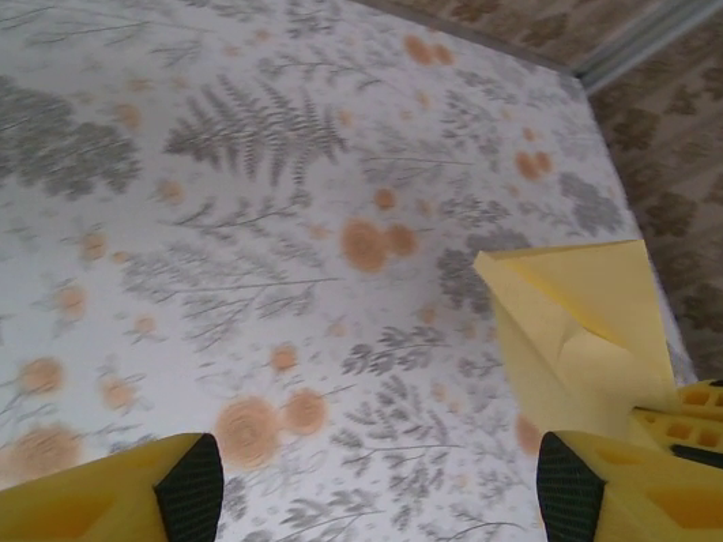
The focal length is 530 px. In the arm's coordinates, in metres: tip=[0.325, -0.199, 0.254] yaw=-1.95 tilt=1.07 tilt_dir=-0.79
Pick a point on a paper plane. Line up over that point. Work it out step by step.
Paper plane: at (568, 323)
Spot straight below the gripper: (107, 513)
Error right in the image ~ 0.163 m
Error up in the image ~ 0.080 m
Image right, in the arm's axes = (cos(yaw), sin(yaw)) = (cos(-1.95), sin(-1.95)) = (-0.370, -0.929)
Image up, in the arm's axes = (-sin(yaw), cos(yaw)) = (0.929, -0.370)
Move = error right * image right + error up * image up = 0.163 * (-0.370, -0.929) + 0.080 * (0.929, -0.370) = (0.014, -0.181) m
Goal = tip + move = (0.325, -0.199) + (0.014, -0.181) = (0.339, -0.380) m
Distance to move = sqrt(0.014**2 + (-0.181)**2) = 0.182 m
Lined up to begin with (within 0.02 m)? 0.182 >= 0.02, so no
